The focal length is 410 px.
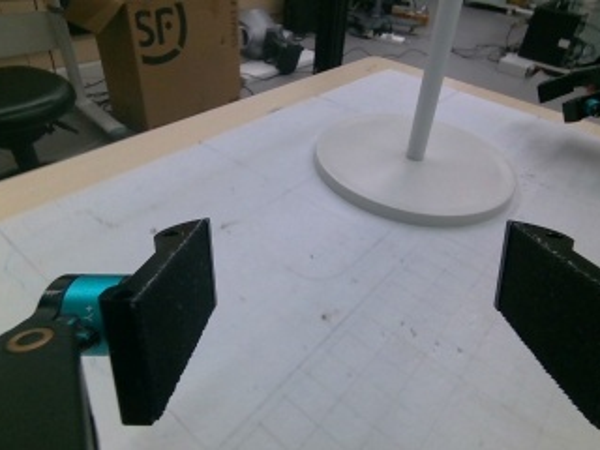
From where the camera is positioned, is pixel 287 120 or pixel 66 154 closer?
pixel 287 120

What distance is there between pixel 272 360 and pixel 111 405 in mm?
88

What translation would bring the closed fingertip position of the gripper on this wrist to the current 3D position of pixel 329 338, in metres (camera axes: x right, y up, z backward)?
(0.004, -0.065, -0.145)

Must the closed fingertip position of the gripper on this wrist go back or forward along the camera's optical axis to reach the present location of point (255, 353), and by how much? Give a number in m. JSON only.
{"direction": "forward", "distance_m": 0.133}

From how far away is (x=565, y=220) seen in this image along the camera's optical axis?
1.232 feet

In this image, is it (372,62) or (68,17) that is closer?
(372,62)

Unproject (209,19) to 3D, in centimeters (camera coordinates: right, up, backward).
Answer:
(-37.5, 84.9, -169.3)

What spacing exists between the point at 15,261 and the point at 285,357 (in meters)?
0.20

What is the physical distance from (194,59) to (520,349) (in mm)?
1763

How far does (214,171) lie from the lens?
15.79 inches

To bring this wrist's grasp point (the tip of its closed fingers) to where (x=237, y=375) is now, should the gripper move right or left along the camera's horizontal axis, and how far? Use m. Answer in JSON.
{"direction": "left", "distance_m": 0.050}

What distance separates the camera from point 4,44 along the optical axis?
5.331 feet

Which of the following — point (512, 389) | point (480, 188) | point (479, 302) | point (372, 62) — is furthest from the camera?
point (372, 62)

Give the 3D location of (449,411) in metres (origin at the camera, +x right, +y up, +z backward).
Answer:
(0.084, -0.105, -0.224)

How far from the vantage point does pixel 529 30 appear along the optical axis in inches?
108.83

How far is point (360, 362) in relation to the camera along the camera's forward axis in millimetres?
246

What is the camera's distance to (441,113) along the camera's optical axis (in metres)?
0.56

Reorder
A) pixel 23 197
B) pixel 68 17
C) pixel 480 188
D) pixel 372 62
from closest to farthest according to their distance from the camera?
pixel 23 197 < pixel 480 188 < pixel 372 62 < pixel 68 17

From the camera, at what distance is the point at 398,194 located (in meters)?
0.37

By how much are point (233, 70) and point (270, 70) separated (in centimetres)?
55.6

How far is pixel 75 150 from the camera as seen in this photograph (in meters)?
1.63

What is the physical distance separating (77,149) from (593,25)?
3.24 meters

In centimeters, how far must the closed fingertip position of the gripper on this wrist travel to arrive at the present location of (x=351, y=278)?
19.1

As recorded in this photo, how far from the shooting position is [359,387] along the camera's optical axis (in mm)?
234

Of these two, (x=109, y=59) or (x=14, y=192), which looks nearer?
(x=14, y=192)

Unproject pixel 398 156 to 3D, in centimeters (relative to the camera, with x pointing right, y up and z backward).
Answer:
(10.5, 7.3, -42.8)

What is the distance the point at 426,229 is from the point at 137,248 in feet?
0.77
